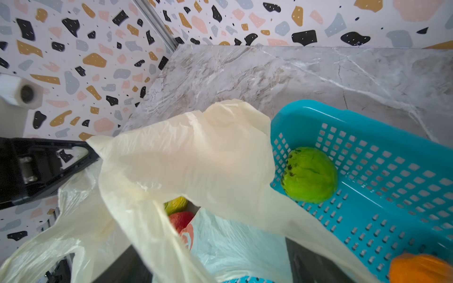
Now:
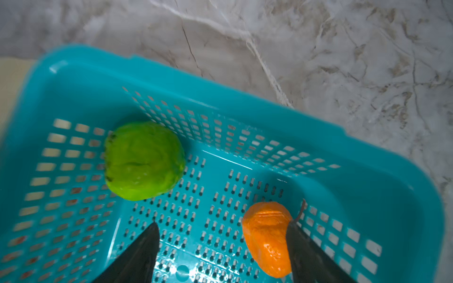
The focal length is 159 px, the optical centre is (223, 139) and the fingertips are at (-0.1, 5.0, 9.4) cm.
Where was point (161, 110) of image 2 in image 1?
[339, 143]
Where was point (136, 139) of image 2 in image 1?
[316, 156]
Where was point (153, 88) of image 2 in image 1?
[353, 126]
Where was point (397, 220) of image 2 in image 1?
out of view
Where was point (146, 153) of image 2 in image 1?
[321, 167]
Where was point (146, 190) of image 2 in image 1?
[312, 192]
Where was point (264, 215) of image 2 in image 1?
[431, 262]
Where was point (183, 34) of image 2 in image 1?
[343, 99]
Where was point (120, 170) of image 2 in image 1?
[302, 171]
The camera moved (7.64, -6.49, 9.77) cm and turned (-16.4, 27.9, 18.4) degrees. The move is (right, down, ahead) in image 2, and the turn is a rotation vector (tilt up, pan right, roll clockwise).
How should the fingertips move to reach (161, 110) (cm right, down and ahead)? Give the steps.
Match in image 1: (339, 143)
Lens distortion: small
Without the rotation = (339, 143) rotated by (16.4, -27.9, -18.4) degrees = (239, 79)
Shift in x = 239 - 161 = 78 px
Pixels from centre = 239 - 223 = 16 px
Depth = (focal length · move right - pixels from centre · move ahead) / shift = (159 · 7.64 - 16 · 9.77) / 78 = (1214.76 - 156.32) / 78 = 1058.44 / 78 = 13.6 cm
Right of the camera ≈ -5.3 cm
Down from the camera ≈ -2.3 cm
Offset = (right, down, depth) - fingertips = (-5.3, -2.3, 13.6) - (-0.1, 5.0, 9.4) = (-5.2, -7.3, 4.2) cm
Between the fingers? no
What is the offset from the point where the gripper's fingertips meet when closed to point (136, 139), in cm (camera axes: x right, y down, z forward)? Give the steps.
Match in image 1: (316, 156)
Lens distortion: small
Without the rotation = (316, 156) rotated by (16.4, -27.9, -18.4) degrees = (225, 95)
Shift in x = 225 - 136 = 89 px
Pixels from centre = 225 - 223 = 2 px
Depth = (focal length · move right - pixels from centre · move ahead) / shift = (159 · 7.64 - 2 · 9.77) / 89 = (1214.76 - 19.54) / 89 = 1195.22 / 89 = 13.4 cm
Right of the camera = (x - centre x) · depth / focal length = (136 - 223) · 13.4 / 159 = -7.3 cm
Down from the camera = (y - centre y) · depth / focal length = (139 - 139) · 13.4 / 159 = 0.0 cm
Offset = (right, down, depth) - fingertips = (-7.3, 0.0, 13.4) - (-0.1, 5.0, 9.4) = (-7.2, -5.0, 4.0) cm
Between the fingers? no
